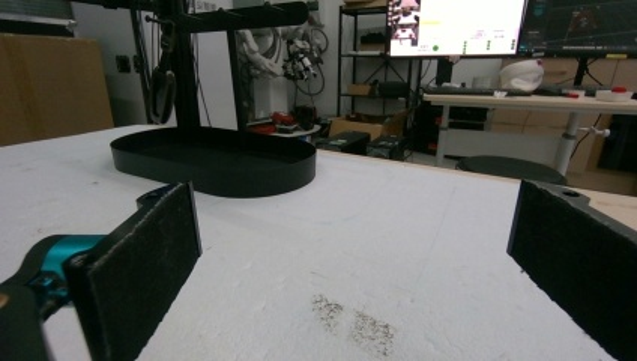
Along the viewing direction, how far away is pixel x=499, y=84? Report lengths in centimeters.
157.0 centimeters
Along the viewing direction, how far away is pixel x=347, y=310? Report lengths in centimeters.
18.5 centimeters
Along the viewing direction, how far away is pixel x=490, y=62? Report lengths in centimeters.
265.1 centimeters
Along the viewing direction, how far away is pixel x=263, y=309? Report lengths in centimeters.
18.6 centimeters
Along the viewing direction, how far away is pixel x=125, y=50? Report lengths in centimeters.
161.8 centimeters
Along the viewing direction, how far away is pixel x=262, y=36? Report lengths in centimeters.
246.1 centimeters
